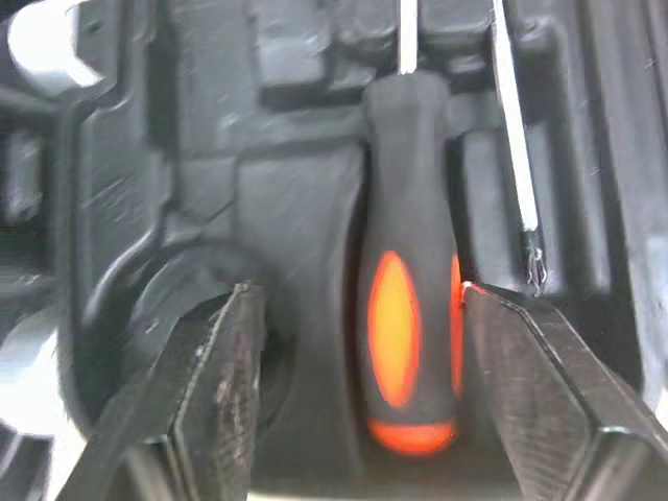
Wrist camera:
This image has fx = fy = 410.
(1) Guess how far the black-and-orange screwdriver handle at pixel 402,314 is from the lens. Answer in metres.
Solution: around 0.088 m
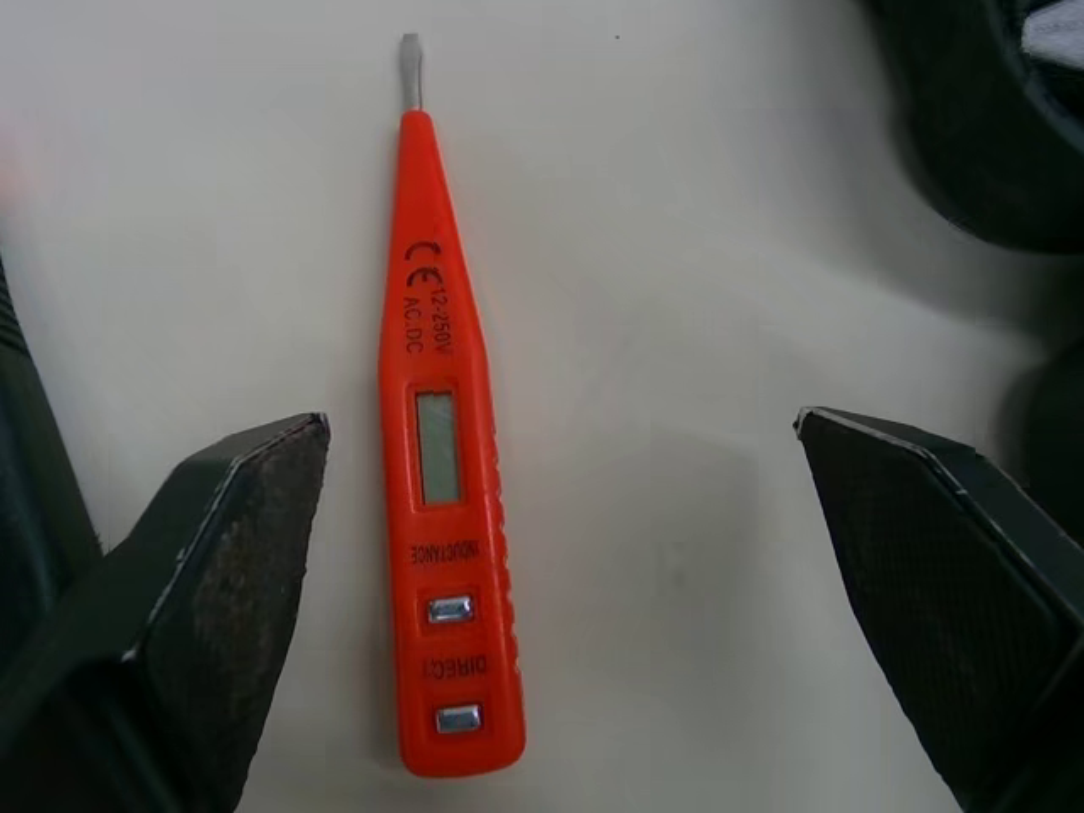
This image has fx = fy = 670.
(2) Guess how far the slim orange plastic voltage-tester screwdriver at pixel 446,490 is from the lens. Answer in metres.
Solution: around 0.100 m
